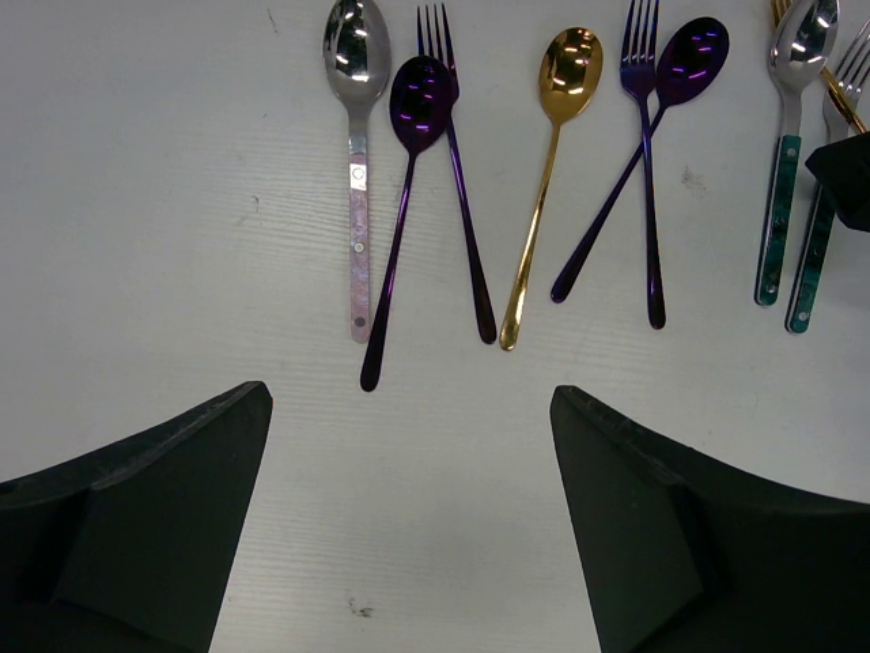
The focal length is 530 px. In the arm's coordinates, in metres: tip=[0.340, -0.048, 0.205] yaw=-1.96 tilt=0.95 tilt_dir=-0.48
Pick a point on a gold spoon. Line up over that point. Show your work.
Gold spoon: pixel (551, 163)
Where the gripper would land: (387, 380)
Error right in the picture ≈ 0.105 m
Error up in the picture ≈ 0.140 m
Picture right, in the arm's axes = (cos(yaw), sin(yaw)) = (cos(-1.96), sin(-1.96)) = (-0.379, -0.925)
Picture up, in the arm's axes = (-sin(yaw), cos(yaw)) = (0.925, -0.379)
Move = error right × picture right + error up × picture up = 0.105 × (-0.379, -0.925) + 0.140 × (0.925, -0.379) = (0.090, -0.150) m
New position = tip + move = (0.340, -0.048) + (0.090, -0.150) = (0.430, -0.198) m
Distance to move = √(0.090² + (-0.150)²) = 0.175 m
Lined up before moving (within 0.02 m)? 0.175 ≥ 0.02, so no
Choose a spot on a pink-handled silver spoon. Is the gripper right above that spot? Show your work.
Pink-handled silver spoon: pixel (356, 163)
Where the gripper would land: (387, 380)
Error right in the picture ≈ -0.021 m
Error up in the picture ≈ 0.135 m
Picture right, in the arm's axes = (cos(yaw), sin(yaw)) = (cos(-1.96), sin(-1.96)) = (-0.379, -0.925)
Picture up, in the arm's axes = (-sin(yaw), cos(yaw)) = (0.925, -0.379)
Move = error right × picture right + error up × picture up = -0.021 × (-0.379, -0.925) + 0.135 × (0.925, -0.379) = (0.133, -0.032) m
New position = tip + move = (0.340, -0.048) + (0.133, -0.032) = (0.473, -0.080) m
Distance to move = √(0.133² + (-0.032)²) = 0.137 m
Lined up (within 0.02 m)? 0.137 ≥ 0.02, so no
